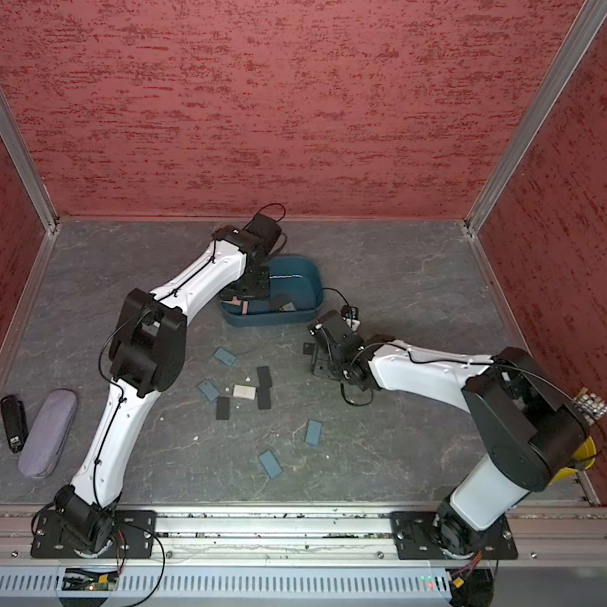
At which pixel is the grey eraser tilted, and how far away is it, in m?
(334, 411), 0.896 m
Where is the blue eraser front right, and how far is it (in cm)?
(313, 431), 86.7 cm
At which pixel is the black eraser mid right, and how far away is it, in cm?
(284, 302), 101.8 cm
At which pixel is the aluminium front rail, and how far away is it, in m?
(280, 538), 0.768 m
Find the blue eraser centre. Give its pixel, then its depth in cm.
(207, 388), 91.7 cm
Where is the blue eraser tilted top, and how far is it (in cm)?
(226, 357), 96.2 cm
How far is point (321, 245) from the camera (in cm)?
118.6
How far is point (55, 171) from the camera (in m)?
1.146
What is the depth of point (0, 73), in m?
0.942
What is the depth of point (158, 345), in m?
0.596
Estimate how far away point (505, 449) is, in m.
0.479
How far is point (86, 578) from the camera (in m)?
0.734
